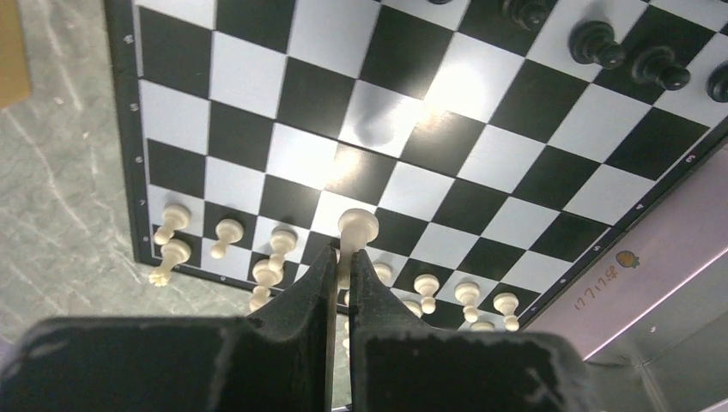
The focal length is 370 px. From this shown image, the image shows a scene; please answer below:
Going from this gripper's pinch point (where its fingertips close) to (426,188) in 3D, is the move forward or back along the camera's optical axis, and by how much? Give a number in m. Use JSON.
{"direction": "forward", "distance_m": 0.047}

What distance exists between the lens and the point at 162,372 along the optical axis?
31 mm

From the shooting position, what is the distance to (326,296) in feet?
0.310

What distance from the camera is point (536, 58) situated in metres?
0.151

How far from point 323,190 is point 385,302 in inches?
4.80

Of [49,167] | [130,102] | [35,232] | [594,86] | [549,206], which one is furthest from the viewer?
[35,232]

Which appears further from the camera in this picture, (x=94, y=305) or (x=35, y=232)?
(x=94, y=305)

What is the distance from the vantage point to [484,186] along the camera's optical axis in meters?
0.193

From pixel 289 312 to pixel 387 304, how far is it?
0.074ft

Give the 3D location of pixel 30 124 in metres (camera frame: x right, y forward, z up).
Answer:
(-0.189, 0.208, 0.048)

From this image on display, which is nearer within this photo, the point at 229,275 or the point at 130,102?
the point at 130,102

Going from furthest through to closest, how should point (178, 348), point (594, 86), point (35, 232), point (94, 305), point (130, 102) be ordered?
point (94, 305), point (35, 232), point (130, 102), point (594, 86), point (178, 348)

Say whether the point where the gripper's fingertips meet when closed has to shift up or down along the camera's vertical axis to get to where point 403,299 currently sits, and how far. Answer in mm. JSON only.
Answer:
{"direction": "down", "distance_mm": 46}

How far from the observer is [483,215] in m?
0.206

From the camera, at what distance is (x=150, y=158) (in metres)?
0.197

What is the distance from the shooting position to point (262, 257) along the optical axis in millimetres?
240

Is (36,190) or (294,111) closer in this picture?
(294,111)

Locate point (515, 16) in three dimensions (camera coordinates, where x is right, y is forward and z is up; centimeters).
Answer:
(5.6, 13.5, 7.1)

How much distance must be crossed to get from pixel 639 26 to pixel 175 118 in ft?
0.669

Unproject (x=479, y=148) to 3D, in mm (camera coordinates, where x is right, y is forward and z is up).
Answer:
(56, 179, 29)

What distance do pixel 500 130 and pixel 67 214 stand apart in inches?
11.09

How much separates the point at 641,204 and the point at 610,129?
5.5 cm

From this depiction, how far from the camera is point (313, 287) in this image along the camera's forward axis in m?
0.097

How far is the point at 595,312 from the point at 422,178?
0.144 metres

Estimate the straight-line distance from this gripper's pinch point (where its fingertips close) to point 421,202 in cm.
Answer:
6.9

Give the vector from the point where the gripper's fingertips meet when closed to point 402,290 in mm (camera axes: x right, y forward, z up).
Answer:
(33, 103, -38)

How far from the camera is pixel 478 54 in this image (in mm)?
152
